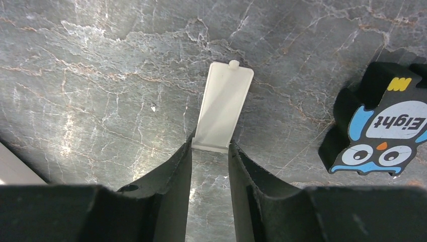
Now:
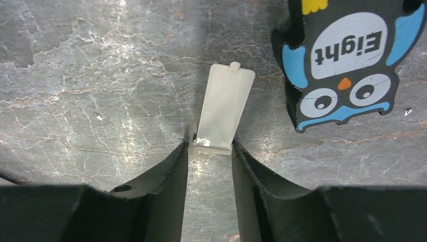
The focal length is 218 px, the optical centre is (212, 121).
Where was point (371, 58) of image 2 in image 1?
[408, 134]
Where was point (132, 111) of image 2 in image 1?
[190, 112]
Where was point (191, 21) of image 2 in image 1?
[290, 58]
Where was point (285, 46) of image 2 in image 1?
[362, 107]
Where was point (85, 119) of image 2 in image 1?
[138, 105]
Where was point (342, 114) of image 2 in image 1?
[367, 168]
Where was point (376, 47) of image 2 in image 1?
[416, 128]
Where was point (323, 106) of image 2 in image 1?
[358, 157]
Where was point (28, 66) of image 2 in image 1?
[117, 39]
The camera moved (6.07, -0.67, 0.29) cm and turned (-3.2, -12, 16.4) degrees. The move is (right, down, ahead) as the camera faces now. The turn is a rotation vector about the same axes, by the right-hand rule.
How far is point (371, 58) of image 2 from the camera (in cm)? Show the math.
Same point in image 1: (408, 134)
Lens distortion: small
Corrected for the turn = (408, 134) rotated by (3.2, 12, -16.4) degrees = (505, 45)
Parallax in x = 505 − 371 = 134 px
Pixels from centre = 505 − 212 = 293 px
Depth = (focal length × move right − pixels from centre × move ahead) ÷ parallax = (218 × 6.07 − 293 × 0.29) ÷ 134 = (1323.26 − 84.97) ÷ 134 = 1238.29 ÷ 134 = 9.2 cm
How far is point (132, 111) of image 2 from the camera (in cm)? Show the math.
Same point in image 1: (190, 112)
Lens distortion: small
Corrected for the turn = (190, 112) rotated by (3.2, 12, -16.4) degrees = (232, 100)
Parallax in x = 232 − 132 = 100 px
Pixels from centre = 232 − 212 = 20 px
Depth = (focal length × move right − pixels from centre × move ahead) ÷ parallax = (218 × 6.07 − 20 × 0.29) ÷ 100 = (1323.26 − 5.8) ÷ 100 = 1317.46 ÷ 100 = 13.2 cm
